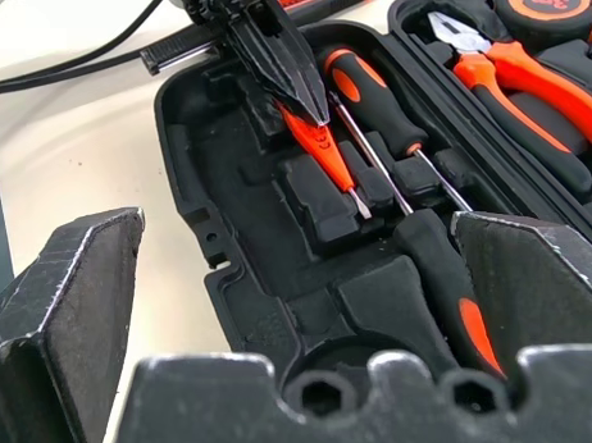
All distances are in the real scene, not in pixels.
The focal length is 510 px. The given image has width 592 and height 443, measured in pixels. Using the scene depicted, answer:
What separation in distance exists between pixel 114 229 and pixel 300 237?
0.537 ft

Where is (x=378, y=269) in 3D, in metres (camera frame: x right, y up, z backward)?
(0.035, -0.020, -0.223)

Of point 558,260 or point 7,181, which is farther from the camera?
point 7,181

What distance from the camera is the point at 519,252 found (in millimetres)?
82

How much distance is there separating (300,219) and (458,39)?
0.152 meters

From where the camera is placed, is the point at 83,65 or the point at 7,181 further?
the point at 83,65

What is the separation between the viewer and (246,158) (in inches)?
10.96

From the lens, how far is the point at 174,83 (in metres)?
0.281

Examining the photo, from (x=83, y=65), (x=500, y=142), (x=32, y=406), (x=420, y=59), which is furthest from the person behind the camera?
(x=83, y=65)

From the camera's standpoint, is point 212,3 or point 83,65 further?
point 83,65

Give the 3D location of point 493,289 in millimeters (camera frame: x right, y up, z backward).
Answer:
(35, -12, -92)

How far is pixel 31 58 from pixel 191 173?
0.203 metres

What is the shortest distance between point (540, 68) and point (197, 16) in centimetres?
19.1

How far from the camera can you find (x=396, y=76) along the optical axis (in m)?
0.290

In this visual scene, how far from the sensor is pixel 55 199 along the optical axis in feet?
0.933

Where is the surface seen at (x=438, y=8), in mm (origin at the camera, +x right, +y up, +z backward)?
(91, 136, -326)

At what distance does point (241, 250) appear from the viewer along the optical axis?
0.228 meters

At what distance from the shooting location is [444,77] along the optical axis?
10.99 inches

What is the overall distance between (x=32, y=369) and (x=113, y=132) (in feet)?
0.904

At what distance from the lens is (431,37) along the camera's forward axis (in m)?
0.315

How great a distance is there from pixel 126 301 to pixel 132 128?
0.802 ft

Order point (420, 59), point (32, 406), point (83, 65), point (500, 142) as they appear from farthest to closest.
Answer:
point (83, 65)
point (420, 59)
point (500, 142)
point (32, 406)

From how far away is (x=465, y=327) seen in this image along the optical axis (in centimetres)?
20.4
